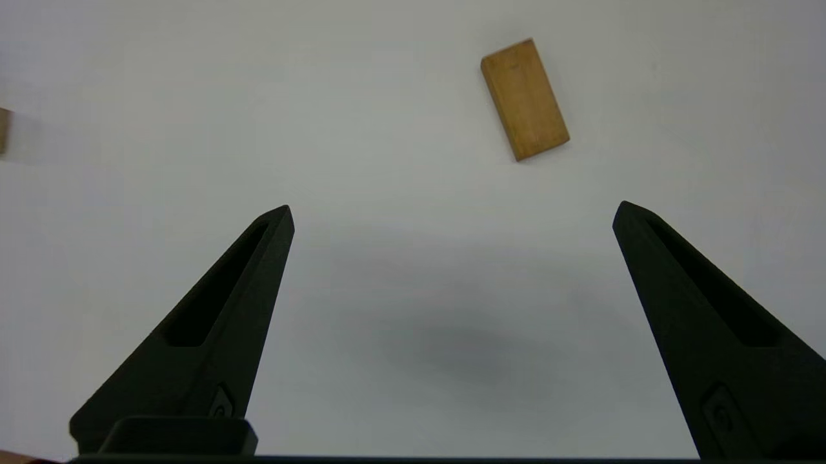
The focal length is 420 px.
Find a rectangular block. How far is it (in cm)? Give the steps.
Location: (512, 66)
Opposite edges: (505, 49), (544, 150)
Size in the image = √((544 - 505)² + (150 - 49)²) = 108 px
Actual size ≈ 6.4 cm
Depth = focal length · actual size / size in the image = 420 · 6.4 / 108 = 24.9 cm
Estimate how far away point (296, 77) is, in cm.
26.5
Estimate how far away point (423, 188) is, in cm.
26.2
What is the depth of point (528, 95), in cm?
24.2
